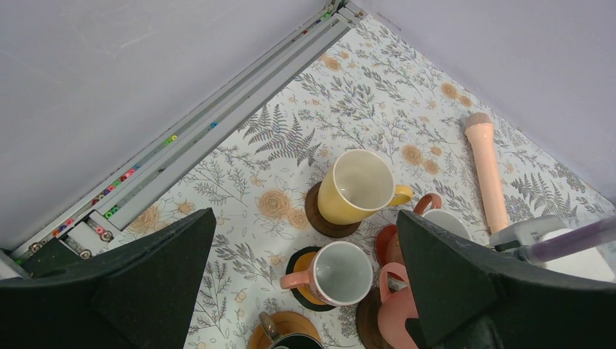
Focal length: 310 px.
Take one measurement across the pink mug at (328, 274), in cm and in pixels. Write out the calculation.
True size ≈ 6.6 cm
Edges: (320, 299), (339, 241)
Size in pixels = √((339 − 320)² + (299 − 241)²) = 61 px
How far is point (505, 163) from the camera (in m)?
0.607
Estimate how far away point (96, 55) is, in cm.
29.7
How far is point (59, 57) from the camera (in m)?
0.269
